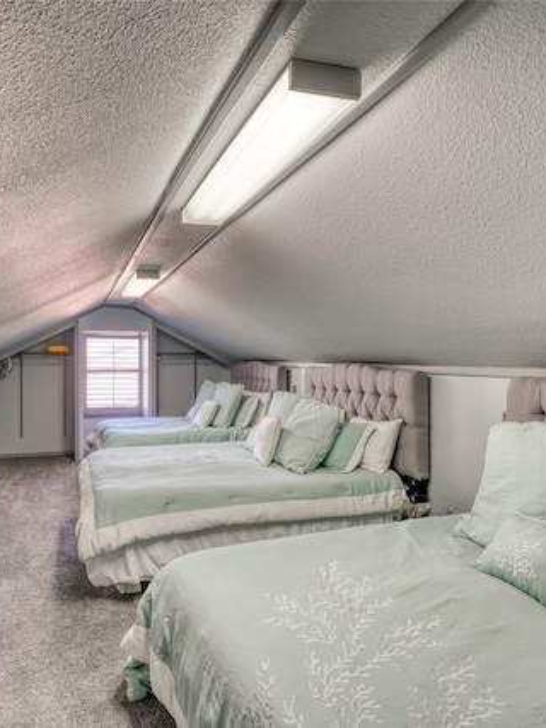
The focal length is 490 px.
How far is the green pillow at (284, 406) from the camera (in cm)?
388.9
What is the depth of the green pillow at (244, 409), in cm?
486.1
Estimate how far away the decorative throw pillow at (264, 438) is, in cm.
344.5
